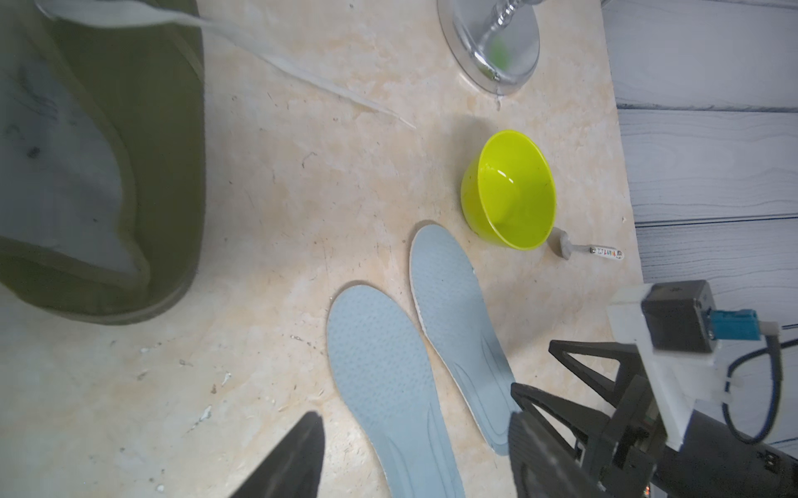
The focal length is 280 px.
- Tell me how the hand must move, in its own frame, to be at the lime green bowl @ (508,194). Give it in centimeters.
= 11.8 to the right, 0.7 up, 25.5 forward
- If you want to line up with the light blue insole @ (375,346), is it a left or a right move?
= left
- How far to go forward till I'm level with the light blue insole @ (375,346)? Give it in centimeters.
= 11.9
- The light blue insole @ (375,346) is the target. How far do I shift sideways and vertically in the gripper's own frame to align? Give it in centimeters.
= 2.6 to the left, 8.1 down
